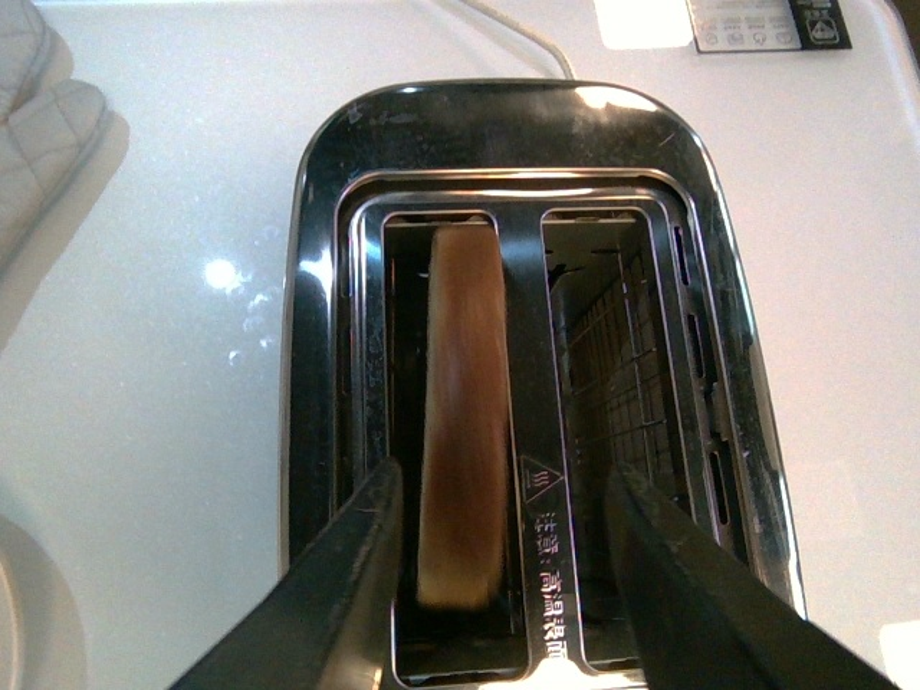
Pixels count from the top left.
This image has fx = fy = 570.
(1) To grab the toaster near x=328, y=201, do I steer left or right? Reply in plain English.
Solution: Horizontally, the toaster near x=328, y=201 is offset from the gripper to the left.
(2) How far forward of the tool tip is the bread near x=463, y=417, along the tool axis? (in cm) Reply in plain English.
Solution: Along where the gripper points, the separation between its tips and the bread near x=463, y=417 is 5.1 centimetres.
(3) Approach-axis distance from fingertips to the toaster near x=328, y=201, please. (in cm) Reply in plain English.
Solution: The fingertips would draw even with the toaster near x=328, y=201 after a forward move of 11.3 centimetres.
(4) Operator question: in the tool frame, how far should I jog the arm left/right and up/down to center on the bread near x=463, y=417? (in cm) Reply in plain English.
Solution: The alignment correction needed for the bread near x=463, y=417 in the tool frame is 0.7 centimetres left and 2.4 centimetres down.
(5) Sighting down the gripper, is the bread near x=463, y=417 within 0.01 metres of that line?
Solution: No
